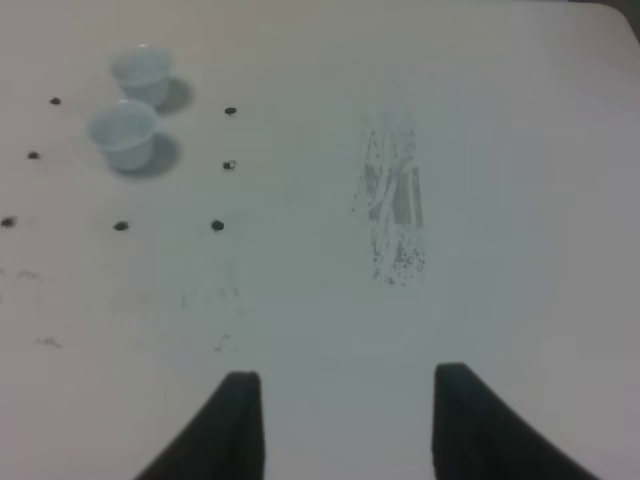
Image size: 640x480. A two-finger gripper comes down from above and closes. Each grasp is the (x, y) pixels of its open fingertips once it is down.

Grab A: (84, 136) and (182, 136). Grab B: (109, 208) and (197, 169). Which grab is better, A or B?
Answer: A

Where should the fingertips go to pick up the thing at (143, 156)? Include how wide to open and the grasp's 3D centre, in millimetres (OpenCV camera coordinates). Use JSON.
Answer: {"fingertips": [[80, 161], [177, 139]], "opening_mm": 79, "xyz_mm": [-159, -75, 506]}

